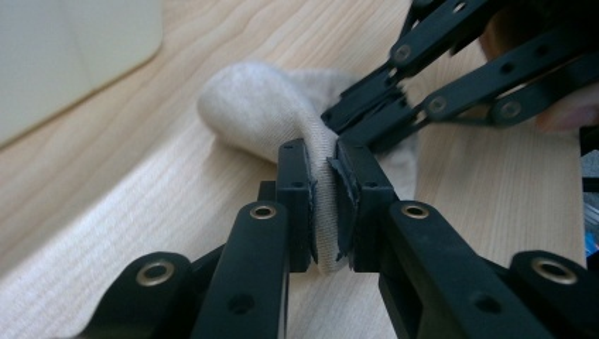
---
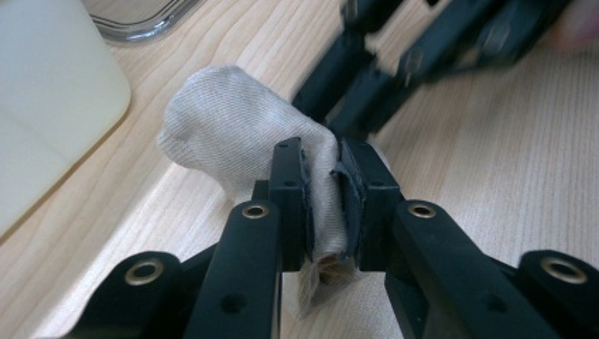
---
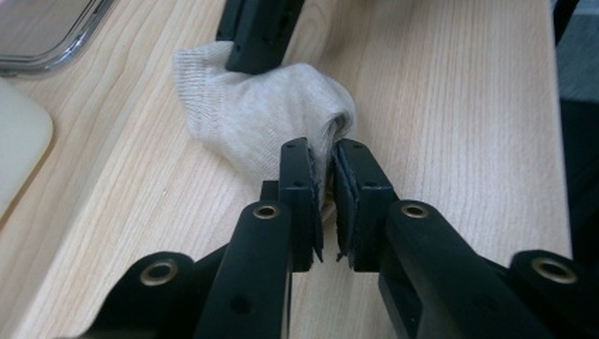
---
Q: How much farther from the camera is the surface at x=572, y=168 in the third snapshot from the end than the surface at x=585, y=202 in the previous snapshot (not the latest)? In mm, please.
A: 66 mm
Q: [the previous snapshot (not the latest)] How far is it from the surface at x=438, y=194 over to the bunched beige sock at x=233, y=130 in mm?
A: 93 mm
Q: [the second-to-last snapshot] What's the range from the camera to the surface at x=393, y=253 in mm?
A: 73 mm
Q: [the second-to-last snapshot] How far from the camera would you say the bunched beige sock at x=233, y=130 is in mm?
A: 94 mm
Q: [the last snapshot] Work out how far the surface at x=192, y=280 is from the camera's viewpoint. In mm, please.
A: 59 mm
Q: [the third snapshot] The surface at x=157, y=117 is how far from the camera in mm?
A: 166 mm
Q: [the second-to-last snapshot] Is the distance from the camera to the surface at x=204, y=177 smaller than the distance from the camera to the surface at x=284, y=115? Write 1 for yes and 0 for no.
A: 0
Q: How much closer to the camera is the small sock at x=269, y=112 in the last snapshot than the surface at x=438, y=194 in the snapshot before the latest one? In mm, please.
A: 27 mm
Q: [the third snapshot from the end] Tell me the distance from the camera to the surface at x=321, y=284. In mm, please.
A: 118 mm
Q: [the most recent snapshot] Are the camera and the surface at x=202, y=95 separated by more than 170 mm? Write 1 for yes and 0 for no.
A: 0
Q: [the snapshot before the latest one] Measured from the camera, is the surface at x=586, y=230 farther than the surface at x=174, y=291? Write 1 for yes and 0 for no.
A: 1
